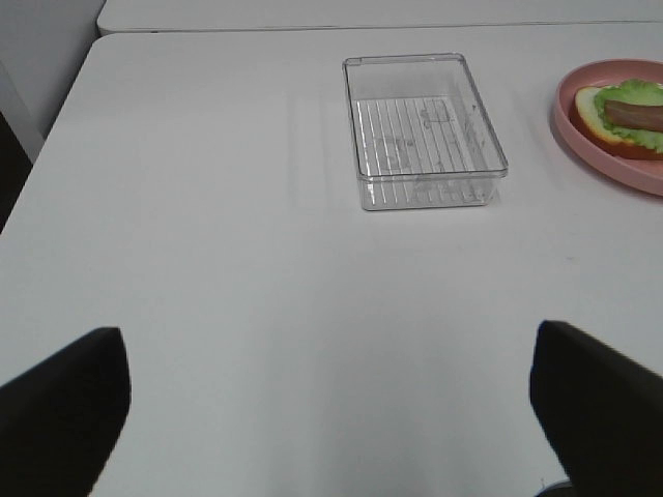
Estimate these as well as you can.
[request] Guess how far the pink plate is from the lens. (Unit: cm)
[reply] Around 47.7 cm.
